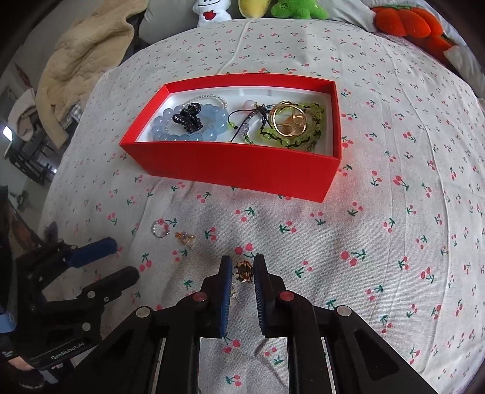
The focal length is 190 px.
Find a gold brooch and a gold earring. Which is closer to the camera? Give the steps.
Gold brooch: pixel (244, 271), depth ≈ 12.5 cm
Gold earring: pixel (184, 236), depth ≈ 15.0 cm
Comparison: 12.5 < 15.0
Closer to the camera: gold brooch
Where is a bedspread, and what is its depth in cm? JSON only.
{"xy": [394, 212], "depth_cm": 11.6}
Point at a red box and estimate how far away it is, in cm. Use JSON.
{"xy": [242, 169], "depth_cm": 12.6}
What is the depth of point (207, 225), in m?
0.149
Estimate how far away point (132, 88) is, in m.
0.297
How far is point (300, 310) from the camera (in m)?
0.064
